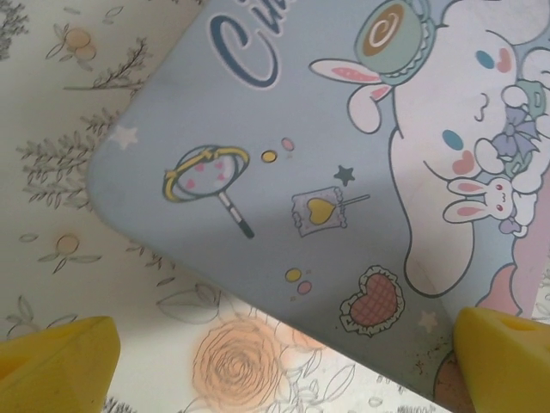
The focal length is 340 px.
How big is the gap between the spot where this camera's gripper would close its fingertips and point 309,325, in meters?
0.013

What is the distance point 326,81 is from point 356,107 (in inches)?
0.45

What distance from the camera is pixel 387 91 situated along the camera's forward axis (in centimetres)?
10.0

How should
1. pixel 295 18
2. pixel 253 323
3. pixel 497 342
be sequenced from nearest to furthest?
pixel 497 342
pixel 295 18
pixel 253 323

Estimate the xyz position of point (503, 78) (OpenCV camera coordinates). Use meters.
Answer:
(0.077, -0.044, 0.113)

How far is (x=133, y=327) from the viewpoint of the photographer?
13.9 cm

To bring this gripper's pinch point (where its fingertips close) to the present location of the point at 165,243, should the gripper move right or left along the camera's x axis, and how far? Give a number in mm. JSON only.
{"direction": "left", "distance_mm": 28}

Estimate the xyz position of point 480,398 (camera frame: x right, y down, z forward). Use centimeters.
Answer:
(5.0, 4.8, 8.2)

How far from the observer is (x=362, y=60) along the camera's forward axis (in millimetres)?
100

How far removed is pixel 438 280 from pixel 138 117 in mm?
91

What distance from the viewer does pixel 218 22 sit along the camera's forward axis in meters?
0.090

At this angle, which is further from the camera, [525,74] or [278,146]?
[525,74]

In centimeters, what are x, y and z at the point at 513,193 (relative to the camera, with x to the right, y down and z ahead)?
(7.5, -0.4, 10.6)

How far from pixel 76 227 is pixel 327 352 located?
125 mm

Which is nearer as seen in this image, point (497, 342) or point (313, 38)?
point (497, 342)

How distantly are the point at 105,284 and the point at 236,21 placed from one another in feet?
0.373

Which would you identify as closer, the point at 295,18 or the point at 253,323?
the point at 295,18

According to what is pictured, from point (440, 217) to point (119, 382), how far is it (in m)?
0.136

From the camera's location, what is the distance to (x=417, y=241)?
0.309 ft

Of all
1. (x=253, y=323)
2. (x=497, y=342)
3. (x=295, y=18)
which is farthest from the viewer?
(x=253, y=323)

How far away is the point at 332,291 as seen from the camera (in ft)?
0.280

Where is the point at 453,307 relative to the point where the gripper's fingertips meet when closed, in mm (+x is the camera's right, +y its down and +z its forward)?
(48, -6, 0)

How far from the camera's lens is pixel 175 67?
0.085m

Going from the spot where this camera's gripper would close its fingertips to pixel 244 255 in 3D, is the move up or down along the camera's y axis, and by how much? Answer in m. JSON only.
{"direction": "up", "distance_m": 0.023}

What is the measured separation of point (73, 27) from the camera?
154 millimetres

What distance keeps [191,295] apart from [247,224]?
3.10 inches

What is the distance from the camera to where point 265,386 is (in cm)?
14.8
